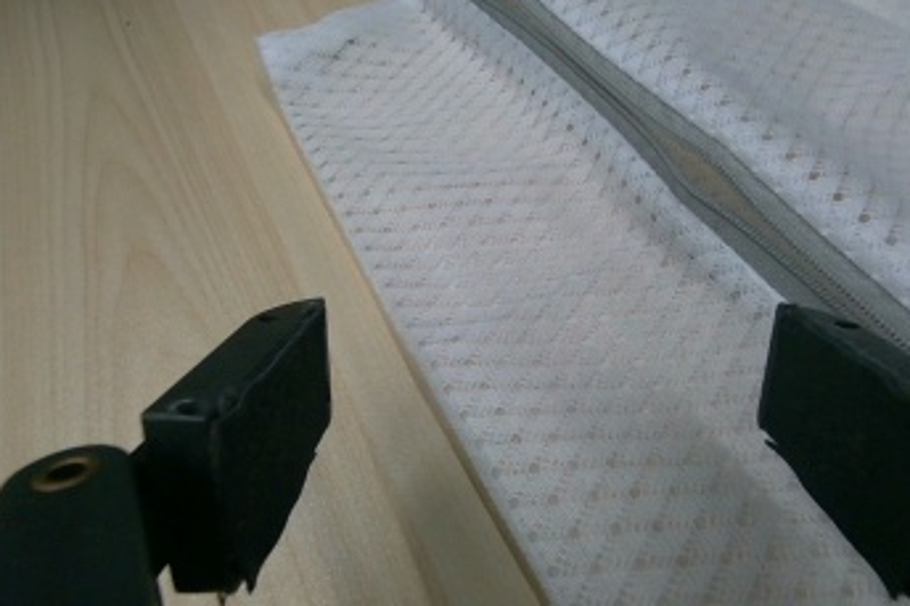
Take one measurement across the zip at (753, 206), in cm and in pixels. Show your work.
True span ≈ 1.5 cm
Endpoints: (725, 240), (770, 188)
Apparent span = √((770 − 725)² + (240 − 188)²) = 69 px
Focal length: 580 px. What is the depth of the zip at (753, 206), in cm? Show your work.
Depth = focal length × true span ÷ apparent span = 580 × 1.5 ÷ 69 = 12.6 cm
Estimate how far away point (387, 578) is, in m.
0.108
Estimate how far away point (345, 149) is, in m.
0.172
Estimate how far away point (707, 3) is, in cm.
19.6
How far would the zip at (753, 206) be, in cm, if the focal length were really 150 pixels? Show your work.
Depth = focal length × true span ÷ apparent span = 150 × 1.5 ÷ 69 = 3.3 cm
